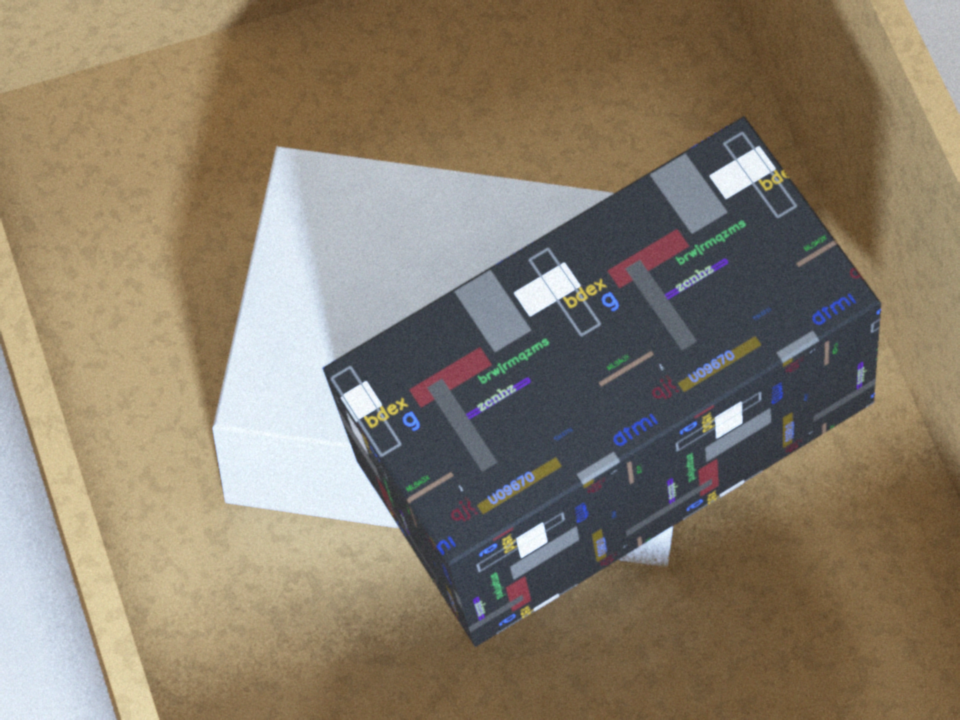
What is the true 3D distance from the surface at (957, 88) to the box at (610, 379), in millimeters? Tell me briefly.
Answer: I get 240 millimetres.
Estimate the camera's range to the box at (610, 379). I need it in millimeters. Tell me briefly.
Answer: 807 millimetres or so.
distance from camera to the surface at (570, 396), in millimeters? Tell me briefly.
Answer: The camera is 806 millimetres from the surface at (570, 396).
What is the Euclidean distance between the surface at (365, 72) and the surface at (570, 396), in millimeters? Tell me briefly.
Answer: Roughly 222 millimetres in a straight line.
